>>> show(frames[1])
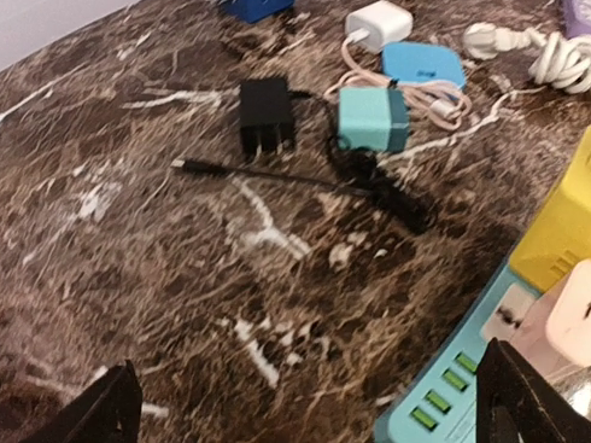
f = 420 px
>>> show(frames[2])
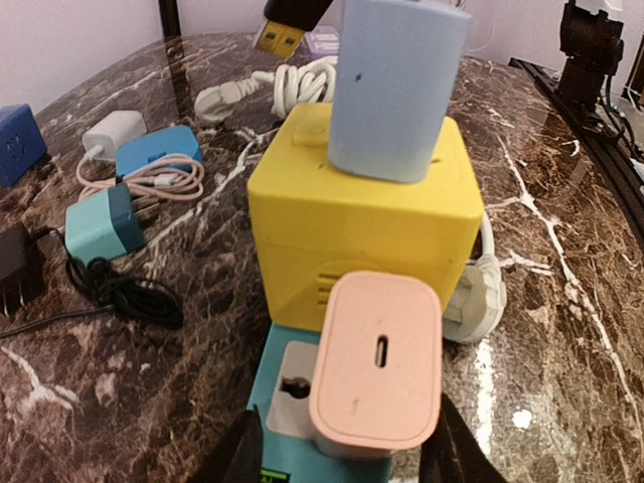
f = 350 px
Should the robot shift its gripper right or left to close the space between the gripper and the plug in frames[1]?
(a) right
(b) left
a
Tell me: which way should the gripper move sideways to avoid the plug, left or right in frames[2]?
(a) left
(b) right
b
